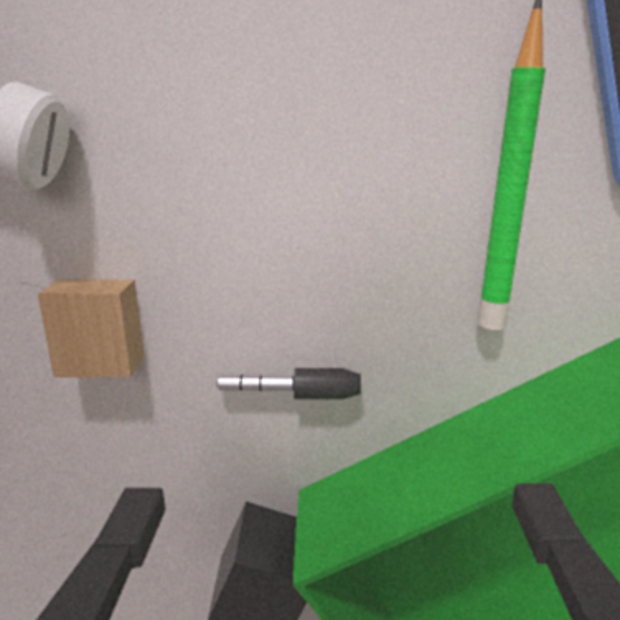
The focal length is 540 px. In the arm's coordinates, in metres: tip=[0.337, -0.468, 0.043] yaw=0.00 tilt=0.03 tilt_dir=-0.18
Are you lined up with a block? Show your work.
Block: pixel (93, 327)
Where the gripper would land: (332, 342)
Gap right in the picture ≈ -0.084 m
Gap up in the picture ≈ 0.016 m
Picture right, in the arm's axes = (cos(yaw), sin(yaw)) = (cos(0.00), sin(0.00)) = (1.000, 0.000)
Picture up, in the arm's axes = (-sin(yaw), cos(yaw)) = (0.000, 1.000)
Move = gap right × picture right + gap up × picture up = -0.084 × (1.000, 0.000) + 0.016 × (0.000, 1.000) = (-0.084, 0.016) m
Goal = tip + move = (0.337, -0.468) + (-0.084, 0.016) = (0.253, -0.452) m
Distance to move = √((-0.084)² + 0.016²) = 0.086 m
Lined up (within 0.02 m)? 0.086 ≥ 0.02, so no
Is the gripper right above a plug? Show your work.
Plug: pixel (302, 383)
Where the gripper would land: (332, 342)
Gap right in the picture ≈ -0.011 m
Gap up in the picture ≈ -0.011 m
Picture right, in the arm's axes = (cos(yaw), sin(yaw)) = (cos(0.00), sin(0.00)) = (1.000, 0.000)
Picture up, in the arm's axes = (-sin(yaw), cos(yaw)) = (0.000, 1.000)
Move = gap right × picture right + gap up × picture up = -0.011 × (1.000, 0.000) + (-0.011) × (0.000, 1.000) = (-0.011, -0.011) m
Goal = tip + move = (0.337, -0.468) + (-0.011, -0.011) = (0.326, -0.479) m
Distance to move = √((-0.011)² + (-0.011)²) = 0.016 m
Lined up (within 0.02 m)? 0.016 < 0.02, so yes
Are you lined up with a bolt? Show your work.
Bolt: pixel (10, 124)
Where the gripper would land: (332, 342)
Gap right in the picture ≈ -0.090 m
Gap up in the picture ≈ 0.084 m
Picture right, in the arm's axes = (cos(yaw), sin(yaw)) = (cos(0.00), sin(0.00)) = (1.000, 0.000)
Picture up, in the arm's axes = (-sin(yaw), cos(yaw)) = (0.000, 1.000)
Move = gap right × picture right + gap up × picture up = -0.090 × (1.000, 0.000) + 0.084 × (0.000, 1.000) = (-0.090, 0.084) m
Goal = tip + move = (0.337, -0.468) + (-0.090, 0.084) = (0.247, -0.384) m
Distance to move = √((-0.090)² + 0.084²) = 0.123 m
Lined up (within 0.02 m)? 0.123 ≥ 0.02, so no
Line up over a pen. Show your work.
Pen: pixel (513, 173)
Where the gripper would land: (332, 342)
Gap right in the picture ≈ 0.062 m
Gap up in the picture ≈ 0.066 m
Picture right, in the arm's axes = (cos(yaw), sin(yaw)) = (cos(0.00), sin(0.00)) = (1.000, 0.000)
Picture up, in the arm's axes = (-sin(yaw), cos(yaw)) = (0.000, 1.000)
Move = gap right × picture right + gap up × picture up = 0.062 × (1.000, 0.000) + 0.066 × (0.000, 1.000) = (0.062, 0.066) m
Goal = tip + move = (0.337, -0.468) + (0.062, 0.066) = (0.399, -0.402) m
Distance to move = √(0.062² + 0.066²) = 0.091 m
Lined up before moving (within 0.02 m)? 0.091 ≥ 0.02, so no
